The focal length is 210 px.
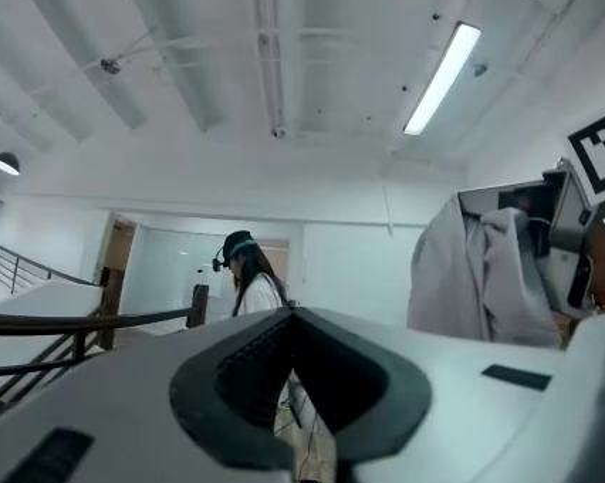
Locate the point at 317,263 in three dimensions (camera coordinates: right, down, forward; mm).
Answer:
(184, 274, 2652)

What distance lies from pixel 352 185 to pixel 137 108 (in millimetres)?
3477

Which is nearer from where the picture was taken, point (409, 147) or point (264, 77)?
point (264, 77)

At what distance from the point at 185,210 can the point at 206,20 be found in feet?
7.364

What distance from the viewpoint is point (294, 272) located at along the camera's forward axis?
14.227 ft

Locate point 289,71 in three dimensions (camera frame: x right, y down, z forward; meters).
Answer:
(-0.126, -1.696, 1.720)

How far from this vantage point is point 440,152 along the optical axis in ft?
9.118

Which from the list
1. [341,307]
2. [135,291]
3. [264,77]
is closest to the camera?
[264,77]

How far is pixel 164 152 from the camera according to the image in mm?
2674

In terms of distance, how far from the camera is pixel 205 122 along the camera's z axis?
263.9 cm

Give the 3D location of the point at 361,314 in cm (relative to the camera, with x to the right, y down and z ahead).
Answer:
(71.6, 90.7, 257.7)

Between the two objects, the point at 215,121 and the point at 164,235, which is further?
the point at 164,235

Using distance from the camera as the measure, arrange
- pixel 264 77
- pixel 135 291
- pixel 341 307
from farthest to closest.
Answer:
pixel 135 291 → pixel 341 307 → pixel 264 77

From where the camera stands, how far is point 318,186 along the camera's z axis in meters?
2.680

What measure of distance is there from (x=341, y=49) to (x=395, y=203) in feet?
6.457

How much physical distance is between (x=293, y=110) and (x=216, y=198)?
1.491m

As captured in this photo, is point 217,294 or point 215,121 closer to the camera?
point 215,121

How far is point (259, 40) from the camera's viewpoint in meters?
1.377

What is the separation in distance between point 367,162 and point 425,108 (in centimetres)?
122.4

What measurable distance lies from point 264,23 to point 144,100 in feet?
7.320

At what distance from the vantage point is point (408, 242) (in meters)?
2.674

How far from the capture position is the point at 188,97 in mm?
2076

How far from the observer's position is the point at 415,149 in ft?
9.058
